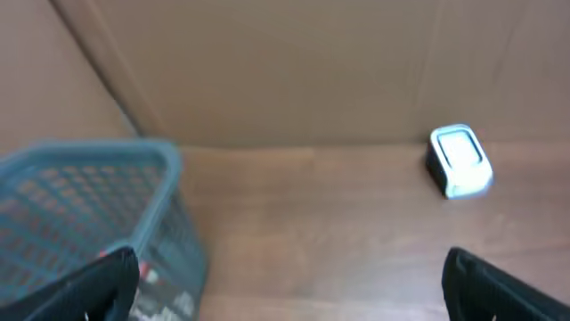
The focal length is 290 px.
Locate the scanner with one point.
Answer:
[460,160]

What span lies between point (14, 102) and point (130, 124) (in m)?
0.306

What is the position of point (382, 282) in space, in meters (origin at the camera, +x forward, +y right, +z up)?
(0.520, 0.174, -0.218)

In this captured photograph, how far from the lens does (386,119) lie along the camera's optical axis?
67.7 cm

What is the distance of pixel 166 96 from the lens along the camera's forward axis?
0.710 m

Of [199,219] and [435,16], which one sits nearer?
[435,16]

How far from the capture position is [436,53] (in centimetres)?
55.3

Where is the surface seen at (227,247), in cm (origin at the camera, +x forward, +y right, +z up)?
(61.0, -12.4, -18.2)

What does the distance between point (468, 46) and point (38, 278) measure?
2.753ft

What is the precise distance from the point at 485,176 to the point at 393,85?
0.855 feet

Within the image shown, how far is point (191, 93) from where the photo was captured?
27.33 inches

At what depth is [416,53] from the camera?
558mm

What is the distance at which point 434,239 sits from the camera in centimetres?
56.2

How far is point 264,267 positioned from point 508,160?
1.998 feet

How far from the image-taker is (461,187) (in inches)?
22.52

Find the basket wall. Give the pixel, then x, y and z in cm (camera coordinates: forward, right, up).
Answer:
(89, 165), at (41.9, -28.8, -0.6)

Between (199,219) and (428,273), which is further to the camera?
(199,219)

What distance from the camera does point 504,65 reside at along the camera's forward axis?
1.818 ft

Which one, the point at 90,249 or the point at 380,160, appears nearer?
the point at 90,249
